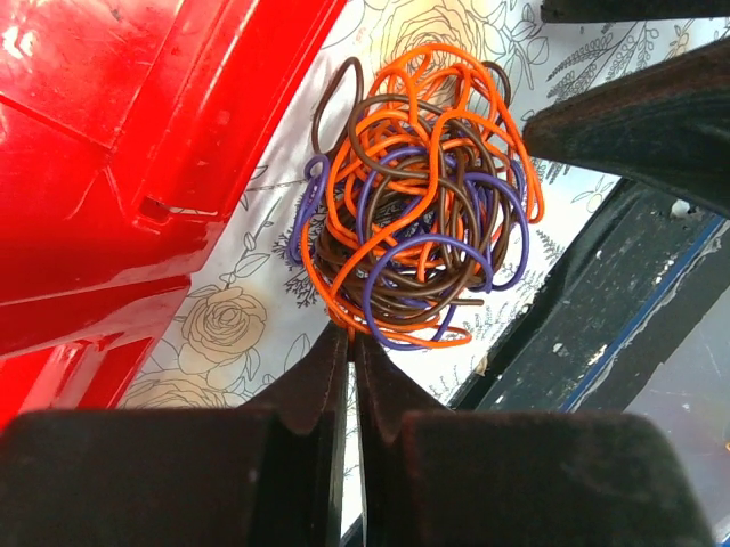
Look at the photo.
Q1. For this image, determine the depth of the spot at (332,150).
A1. Along the camera's viewing axis, the spot at (332,150) is 122 millimeters out.

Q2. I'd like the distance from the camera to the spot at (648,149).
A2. The depth at the spot at (648,149) is 105 millimeters.

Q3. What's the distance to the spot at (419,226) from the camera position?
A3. Measured from the camera, the spot at (419,226) is 118 millimeters away.

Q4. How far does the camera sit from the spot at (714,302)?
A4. The depth of the spot at (714,302) is 267 millimeters.

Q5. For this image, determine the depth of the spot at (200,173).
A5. Looking through the camera, the spot at (200,173) is about 83 millimeters away.

